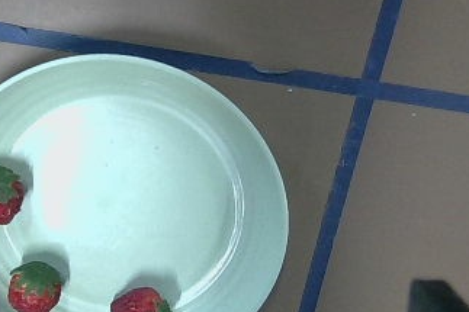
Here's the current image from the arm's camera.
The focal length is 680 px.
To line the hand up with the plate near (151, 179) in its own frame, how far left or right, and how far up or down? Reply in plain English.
The in-plane displacement from the gripper axis to the plate near (151, 179) amounts to 1.7 centimeters to the left and 3.5 centimeters down.
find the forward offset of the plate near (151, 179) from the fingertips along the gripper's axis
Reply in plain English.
Still 22.1 centimeters.
